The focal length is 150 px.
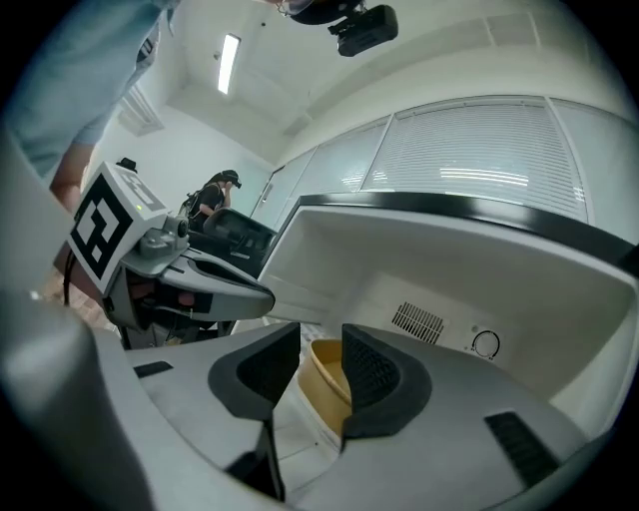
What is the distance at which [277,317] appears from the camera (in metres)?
0.271

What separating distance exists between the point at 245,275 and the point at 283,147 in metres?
4.401

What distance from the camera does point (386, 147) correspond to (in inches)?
33.25

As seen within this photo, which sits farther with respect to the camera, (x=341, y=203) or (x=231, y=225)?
(x=231, y=225)

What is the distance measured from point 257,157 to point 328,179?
120.05 inches

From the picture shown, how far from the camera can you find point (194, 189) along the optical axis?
2.680 m

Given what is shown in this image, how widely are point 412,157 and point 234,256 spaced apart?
1.061 metres

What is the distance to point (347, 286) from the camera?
1.126 feet

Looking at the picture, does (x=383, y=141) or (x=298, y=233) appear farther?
(x=383, y=141)

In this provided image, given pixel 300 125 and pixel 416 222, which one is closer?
pixel 416 222

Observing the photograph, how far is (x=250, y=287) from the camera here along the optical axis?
13.5 centimetres

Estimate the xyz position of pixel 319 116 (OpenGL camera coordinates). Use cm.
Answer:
(-2.0, 273.2, -238.3)

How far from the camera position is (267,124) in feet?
9.760

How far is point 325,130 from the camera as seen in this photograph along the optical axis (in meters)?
1.789

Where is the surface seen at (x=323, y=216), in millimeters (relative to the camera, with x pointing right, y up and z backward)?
(5, 53, -206)

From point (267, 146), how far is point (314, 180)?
9.492 feet

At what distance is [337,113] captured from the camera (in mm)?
1745
